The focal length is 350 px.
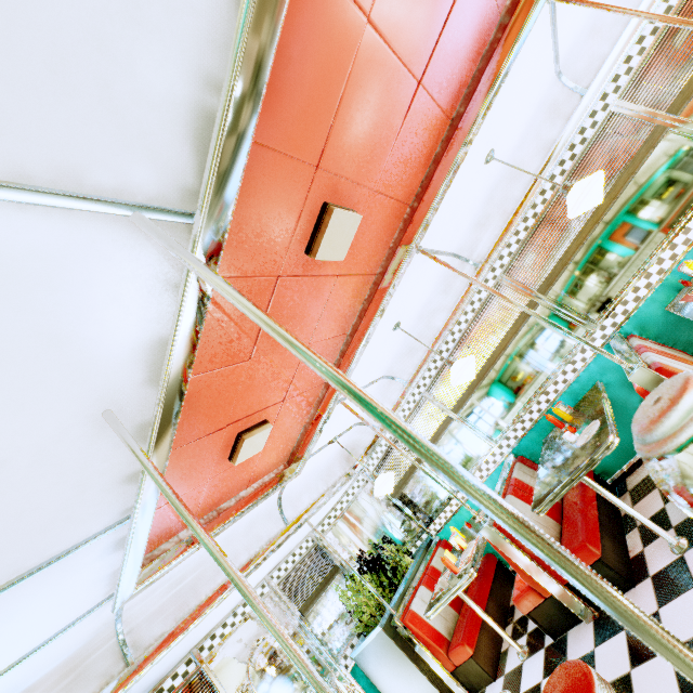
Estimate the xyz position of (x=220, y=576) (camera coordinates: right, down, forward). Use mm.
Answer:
(-1388, 2532, 3812)

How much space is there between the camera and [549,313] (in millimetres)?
4289

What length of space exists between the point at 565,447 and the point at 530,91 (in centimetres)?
349

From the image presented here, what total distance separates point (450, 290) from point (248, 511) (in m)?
3.68

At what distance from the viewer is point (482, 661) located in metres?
3.87

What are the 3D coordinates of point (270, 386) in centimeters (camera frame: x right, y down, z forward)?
(-65, 34, 295)

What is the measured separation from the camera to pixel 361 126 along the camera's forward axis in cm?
198

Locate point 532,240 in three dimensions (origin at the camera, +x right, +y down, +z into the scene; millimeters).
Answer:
(2246, -1277, 4191)

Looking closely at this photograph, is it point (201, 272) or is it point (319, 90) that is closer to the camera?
point (201, 272)

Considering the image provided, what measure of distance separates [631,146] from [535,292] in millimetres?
1700

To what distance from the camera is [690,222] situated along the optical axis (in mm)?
3461

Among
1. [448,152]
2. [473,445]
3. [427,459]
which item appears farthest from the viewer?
[473,445]

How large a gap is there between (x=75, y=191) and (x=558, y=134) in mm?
4601

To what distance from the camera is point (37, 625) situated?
216cm

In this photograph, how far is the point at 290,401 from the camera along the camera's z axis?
3.44 meters

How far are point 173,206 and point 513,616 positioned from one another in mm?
5631

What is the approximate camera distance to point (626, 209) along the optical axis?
373 cm

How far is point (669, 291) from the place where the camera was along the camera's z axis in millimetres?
3637

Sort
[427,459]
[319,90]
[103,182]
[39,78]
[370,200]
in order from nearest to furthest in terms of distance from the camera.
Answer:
[427,459]
[39,78]
[103,182]
[319,90]
[370,200]

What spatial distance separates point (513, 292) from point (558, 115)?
6.39ft

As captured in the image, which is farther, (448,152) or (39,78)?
(448,152)

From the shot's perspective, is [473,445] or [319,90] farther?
[473,445]

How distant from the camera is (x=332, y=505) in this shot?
619 cm
